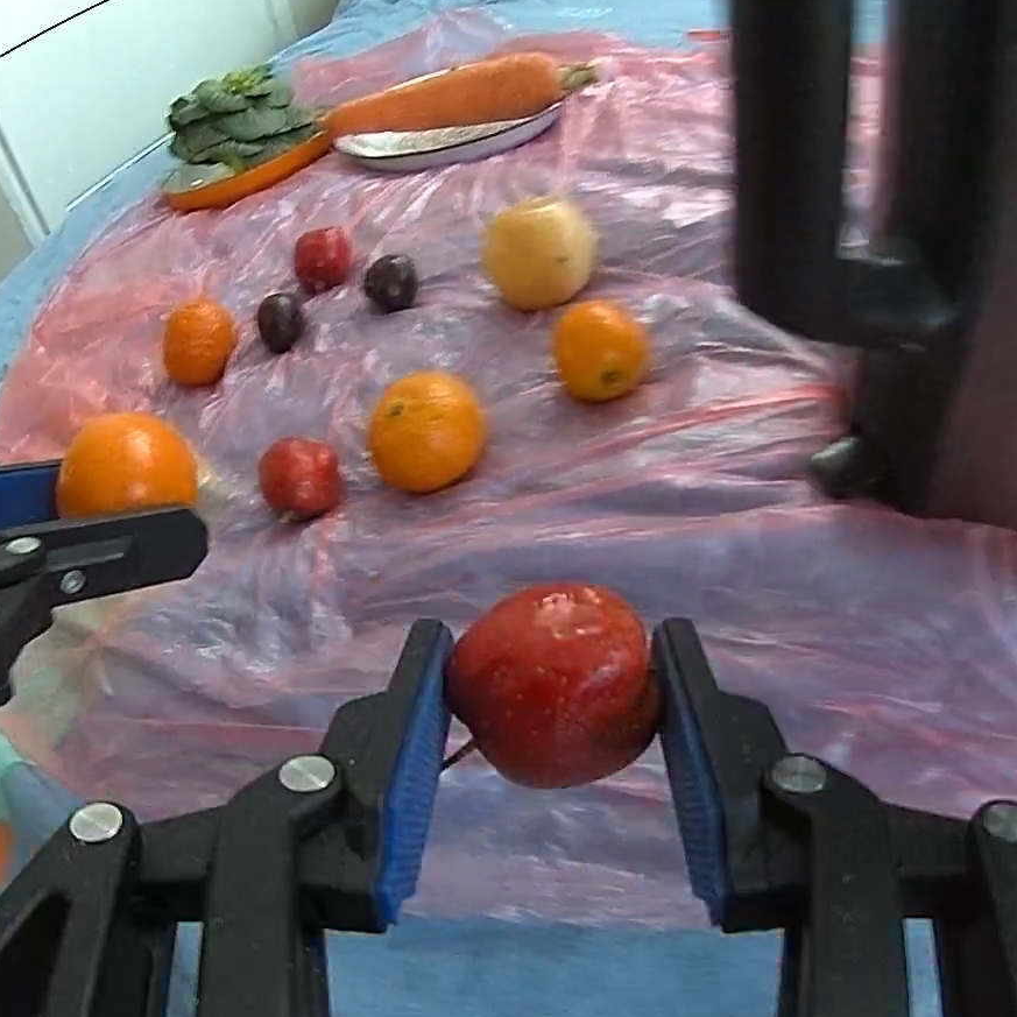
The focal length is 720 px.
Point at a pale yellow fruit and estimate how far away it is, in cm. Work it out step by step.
Position in the image: (542, 246)
Edge pixels: (493, 283), (587, 221)
Apparent span = √((587 − 493)² + (283 − 221)²) = 113 px
Physical span ≈ 5.0 cm
Depth = focal length × physical span ÷ apparent span = 720 × 5.0 ÷ 113 = 31.9 cm
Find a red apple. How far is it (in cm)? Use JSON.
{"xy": [322, 256], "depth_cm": 36.5}
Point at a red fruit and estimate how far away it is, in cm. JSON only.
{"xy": [555, 692], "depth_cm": 10.1}
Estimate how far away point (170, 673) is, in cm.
21.3
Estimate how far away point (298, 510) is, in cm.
25.5
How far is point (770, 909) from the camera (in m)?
0.06
